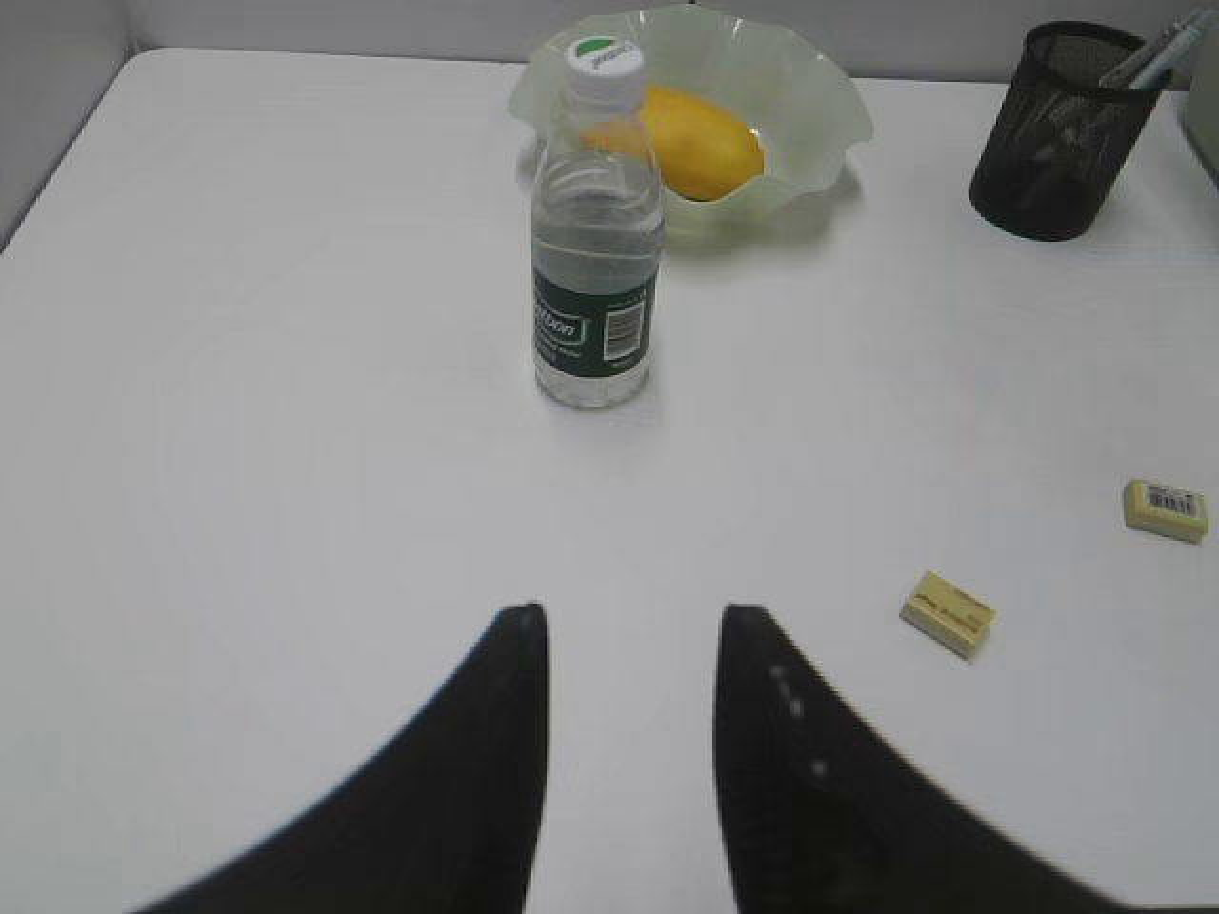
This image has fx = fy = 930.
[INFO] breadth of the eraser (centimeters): 2.4
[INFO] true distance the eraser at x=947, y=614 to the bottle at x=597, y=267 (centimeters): 20.6
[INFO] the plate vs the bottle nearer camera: bottle
